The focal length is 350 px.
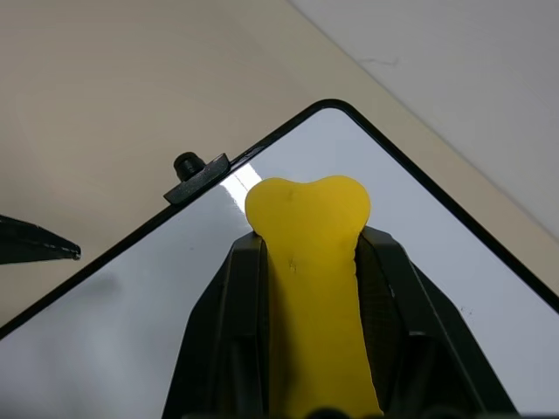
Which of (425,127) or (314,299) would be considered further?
(425,127)

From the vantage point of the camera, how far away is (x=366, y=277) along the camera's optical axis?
8.4cm

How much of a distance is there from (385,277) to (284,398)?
39mm

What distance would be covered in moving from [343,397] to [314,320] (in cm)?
1.9

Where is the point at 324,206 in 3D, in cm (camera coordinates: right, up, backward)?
(1.4, 0.1, -9.6)

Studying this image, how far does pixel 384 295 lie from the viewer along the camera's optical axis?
0.233 ft

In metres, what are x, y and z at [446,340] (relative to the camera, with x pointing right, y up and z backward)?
(0.031, -0.024, -0.061)

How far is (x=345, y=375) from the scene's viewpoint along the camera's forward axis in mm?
83

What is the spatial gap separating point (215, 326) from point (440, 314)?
0.043 metres

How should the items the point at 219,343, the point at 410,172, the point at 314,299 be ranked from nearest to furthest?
1. the point at 219,343
2. the point at 314,299
3. the point at 410,172

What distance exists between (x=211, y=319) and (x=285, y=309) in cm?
2.6

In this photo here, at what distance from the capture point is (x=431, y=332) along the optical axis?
62 millimetres

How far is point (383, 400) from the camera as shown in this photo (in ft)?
0.236

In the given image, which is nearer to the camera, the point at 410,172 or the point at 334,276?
the point at 334,276

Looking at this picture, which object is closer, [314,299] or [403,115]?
[314,299]

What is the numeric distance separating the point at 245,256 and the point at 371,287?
3.1 cm

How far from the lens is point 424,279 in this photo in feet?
0.253

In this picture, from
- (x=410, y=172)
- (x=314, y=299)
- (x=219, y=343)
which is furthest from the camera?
(x=410, y=172)

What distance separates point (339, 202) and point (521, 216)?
0.351 ft

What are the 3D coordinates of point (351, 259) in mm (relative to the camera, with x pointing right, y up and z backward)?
(20, -13, -91)

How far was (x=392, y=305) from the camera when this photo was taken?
6.7cm

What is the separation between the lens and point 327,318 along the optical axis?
0.284 feet

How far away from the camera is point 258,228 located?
9.7 cm
